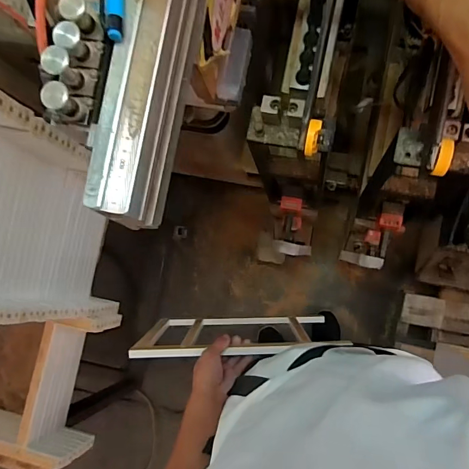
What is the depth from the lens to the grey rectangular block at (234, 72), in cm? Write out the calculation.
Opposite edges: (242, 27), (226, 106)
True size across the line of sight ≈ 10.8 cm
Apparent size = √((242 - 226)² + (106 - 27)²) = 81 px
Focal length ≈ 390 px
Depth = focal length × true size / apparent size = 390 × 10.8 / 81 = 52.0 cm
